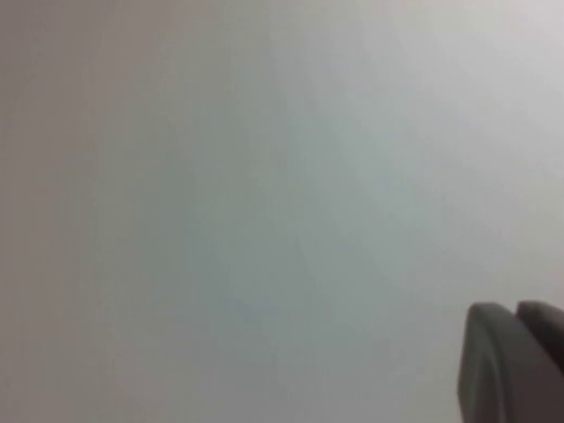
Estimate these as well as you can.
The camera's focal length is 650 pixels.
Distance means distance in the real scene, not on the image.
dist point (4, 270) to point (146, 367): 225 mm
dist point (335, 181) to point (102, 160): 308 mm
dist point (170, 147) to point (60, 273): 218 mm
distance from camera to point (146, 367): 838 mm
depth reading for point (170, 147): 853 mm
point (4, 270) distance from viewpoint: 841 mm
